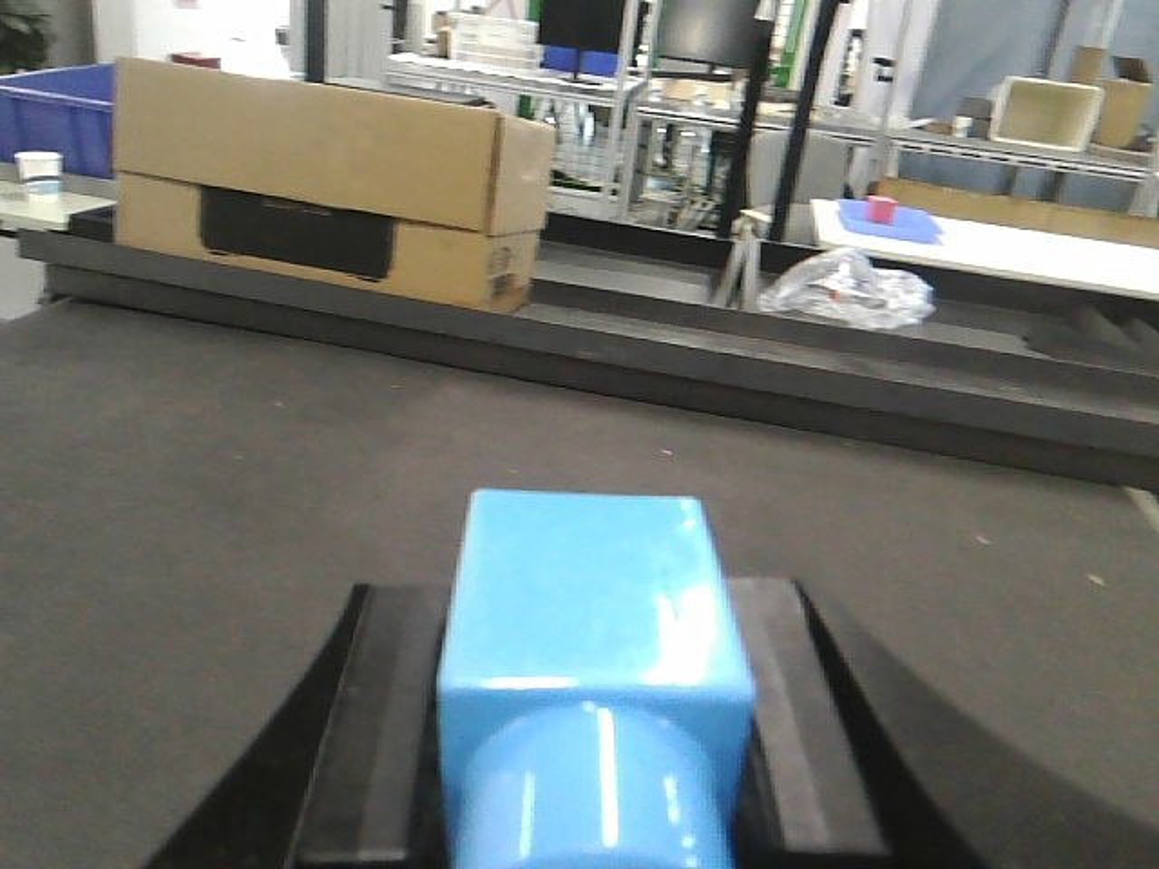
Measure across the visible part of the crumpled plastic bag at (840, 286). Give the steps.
True size ≈ 26.8 cm
Edge pixels: (779, 276), (933, 301)
Size in the image = √((933 − 779)² + (301 − 276)²) = 156 px
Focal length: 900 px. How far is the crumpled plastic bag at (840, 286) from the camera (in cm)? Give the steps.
Depth = focal length × true size / size in the image = 900 × 26.8 / 156 = 154.6 cm
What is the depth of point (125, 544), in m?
0.670
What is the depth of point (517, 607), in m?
0.092
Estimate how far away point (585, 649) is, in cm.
8.6
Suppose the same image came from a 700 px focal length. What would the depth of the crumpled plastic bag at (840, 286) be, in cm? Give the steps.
Depth = focal length × true size / size in the image = 700 × 26.8 / 156 = 120.3 cm
